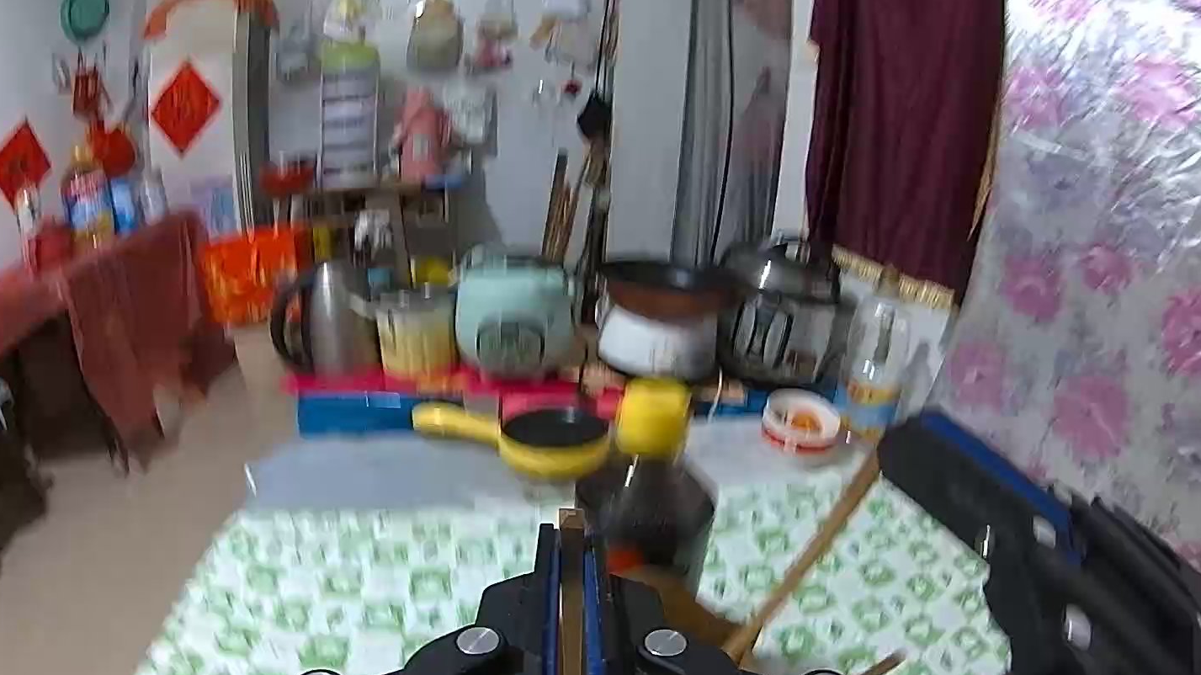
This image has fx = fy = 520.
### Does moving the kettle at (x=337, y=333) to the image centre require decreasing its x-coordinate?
no

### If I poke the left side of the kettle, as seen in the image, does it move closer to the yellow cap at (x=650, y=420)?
yes

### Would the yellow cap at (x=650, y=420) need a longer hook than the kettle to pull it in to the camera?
no

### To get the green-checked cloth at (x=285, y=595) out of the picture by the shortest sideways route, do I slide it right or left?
left

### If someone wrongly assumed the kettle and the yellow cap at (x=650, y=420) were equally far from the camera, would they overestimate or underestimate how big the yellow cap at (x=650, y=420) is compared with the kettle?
overestimate

